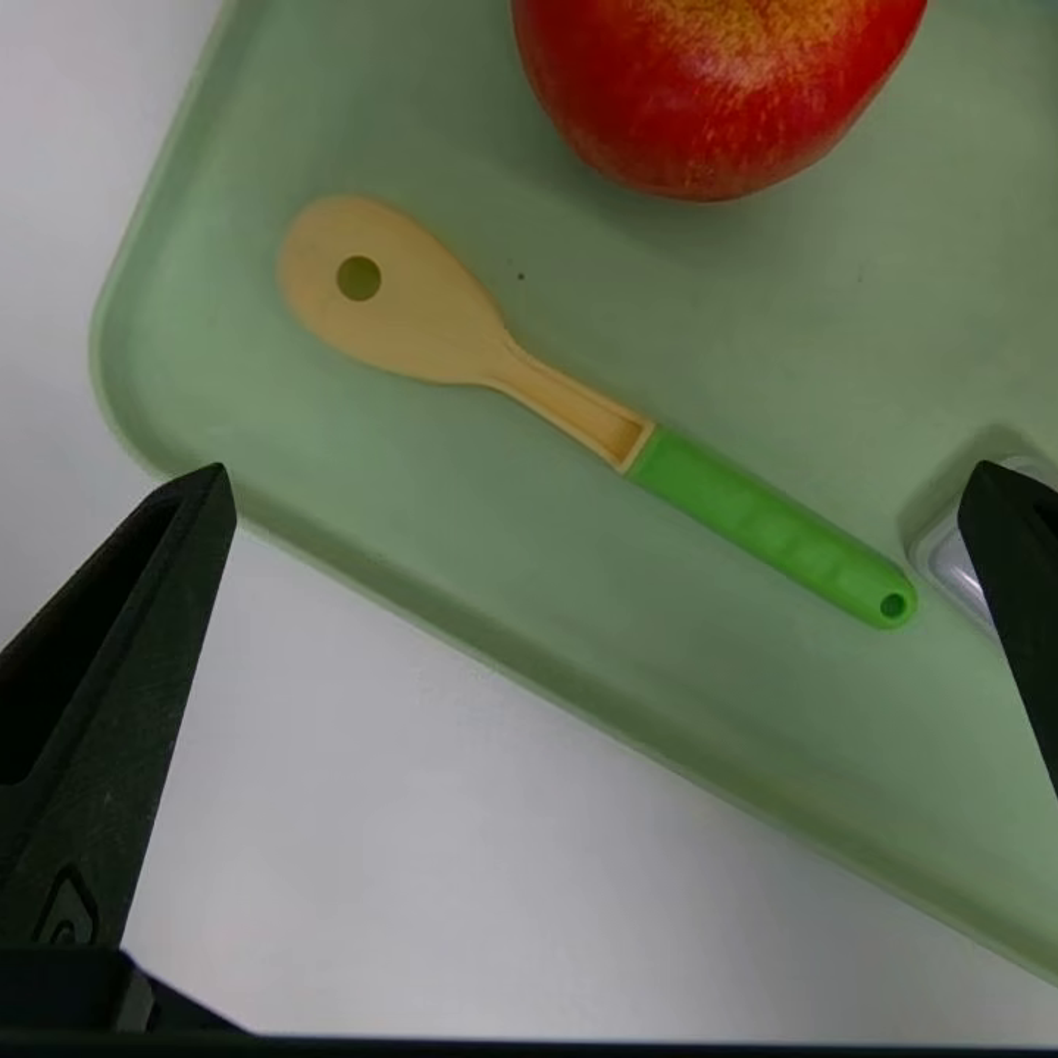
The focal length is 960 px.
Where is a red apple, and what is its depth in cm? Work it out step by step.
Position in the image: (717, 83)
Edge pixels: (538, 101), (872, 101)
Apparent size = 872 − 538 = 334 px
True size ≈ 5.9 cm
Distance from the camera = focal length × true size / apparent size = 960 × 5.9 / 334 = 17.0 cm
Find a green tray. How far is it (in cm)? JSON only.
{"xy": [473, 575], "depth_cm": 24.3}
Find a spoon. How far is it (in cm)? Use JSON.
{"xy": [576, 420], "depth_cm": 22.6}
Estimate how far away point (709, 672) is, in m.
0.240
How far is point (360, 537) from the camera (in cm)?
24.6
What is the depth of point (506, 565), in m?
0.242
